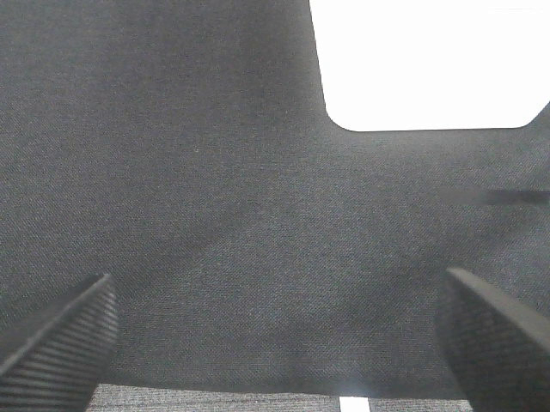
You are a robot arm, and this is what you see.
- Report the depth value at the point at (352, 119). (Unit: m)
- 0.434m.
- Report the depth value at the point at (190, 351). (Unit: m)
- 0.314m.
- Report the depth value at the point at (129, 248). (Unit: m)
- 0.359m.
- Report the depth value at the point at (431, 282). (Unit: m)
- 0.345m.
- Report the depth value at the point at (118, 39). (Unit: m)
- 0.504m.
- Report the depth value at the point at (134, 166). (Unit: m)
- 0.405m.
